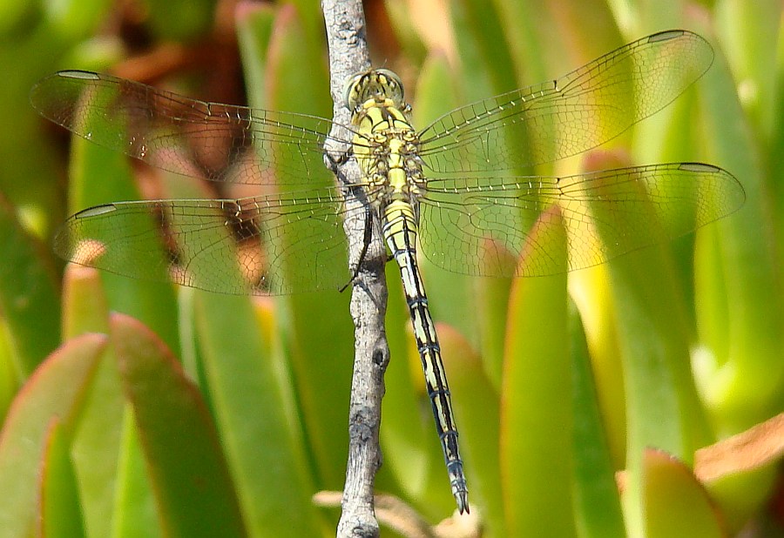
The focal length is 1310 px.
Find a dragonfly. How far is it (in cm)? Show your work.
Position in the image: (402, 186)
Endpoints: (62, 228), (731, 176)
Size in the image = sqrt((731 - 62)^2 + (228 - 176)^2) = 671 px
True size ≈ 6.1 cm
Depth = focal length * true size / size in the image = 1310 * 6.1 / 671 = 11.9 cm
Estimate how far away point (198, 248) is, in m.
0.115
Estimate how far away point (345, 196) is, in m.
0.118
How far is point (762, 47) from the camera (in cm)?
12.7
